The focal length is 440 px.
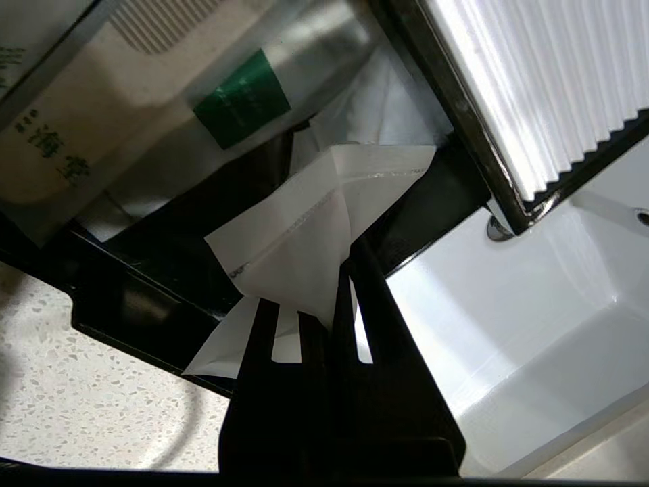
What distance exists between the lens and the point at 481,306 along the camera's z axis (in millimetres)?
563

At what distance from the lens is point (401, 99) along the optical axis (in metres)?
0.16

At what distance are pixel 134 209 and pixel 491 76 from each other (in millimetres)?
125

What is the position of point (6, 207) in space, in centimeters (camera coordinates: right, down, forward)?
(-10.6, -1.2, 13.5)

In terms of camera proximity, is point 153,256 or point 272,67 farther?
point 153,256

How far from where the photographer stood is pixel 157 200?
160 mm

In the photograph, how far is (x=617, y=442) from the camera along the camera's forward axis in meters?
0.59

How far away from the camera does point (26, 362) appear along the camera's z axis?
0.20 metres

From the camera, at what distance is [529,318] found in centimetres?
60.9

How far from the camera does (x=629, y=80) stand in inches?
5.78

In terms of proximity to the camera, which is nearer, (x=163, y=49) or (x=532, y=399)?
(x=163, y=49)

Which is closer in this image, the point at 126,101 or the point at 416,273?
the point at 126,101

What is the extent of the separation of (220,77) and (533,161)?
0.10 metres

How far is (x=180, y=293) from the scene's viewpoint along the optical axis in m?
0.20

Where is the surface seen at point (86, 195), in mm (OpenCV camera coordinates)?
(-79, -16, 138)

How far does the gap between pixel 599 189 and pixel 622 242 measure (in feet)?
0.29

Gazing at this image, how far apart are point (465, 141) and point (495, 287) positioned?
0.45 metres
